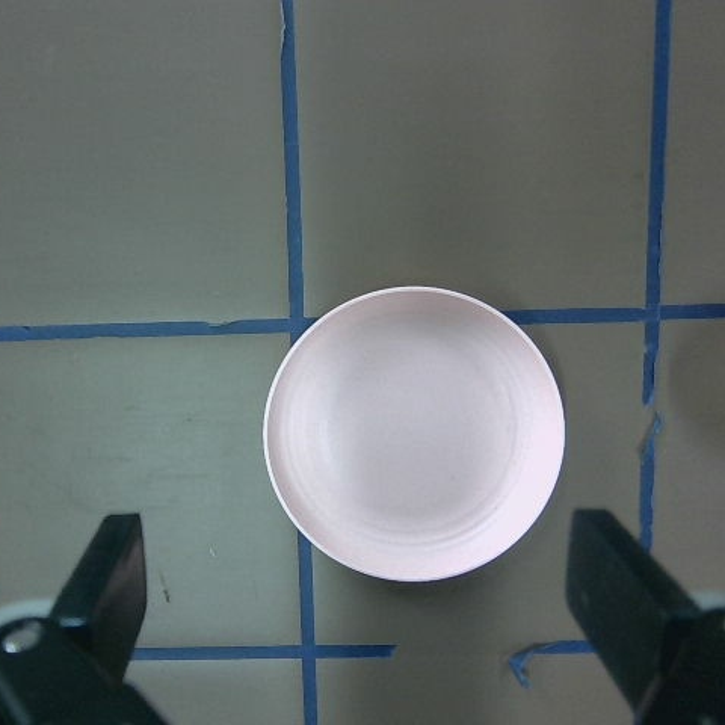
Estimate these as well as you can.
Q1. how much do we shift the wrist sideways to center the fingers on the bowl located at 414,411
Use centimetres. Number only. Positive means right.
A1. +5.7

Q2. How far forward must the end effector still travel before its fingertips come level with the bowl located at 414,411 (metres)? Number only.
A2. 0.323

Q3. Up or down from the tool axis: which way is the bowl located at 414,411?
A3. down

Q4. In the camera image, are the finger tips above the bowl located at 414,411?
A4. no

